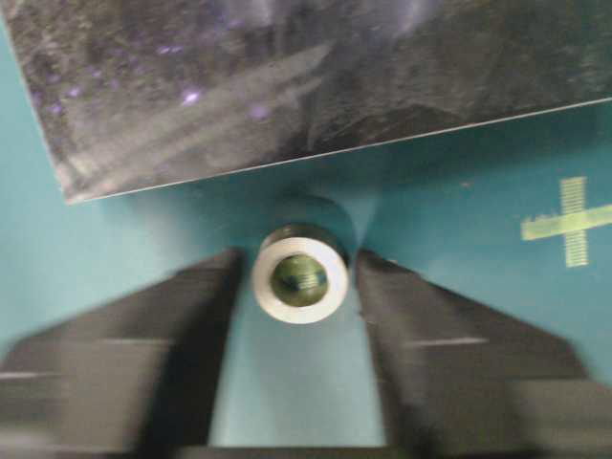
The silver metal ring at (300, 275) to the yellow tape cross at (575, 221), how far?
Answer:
Around 3 inches
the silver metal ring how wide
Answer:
Around 1 inch
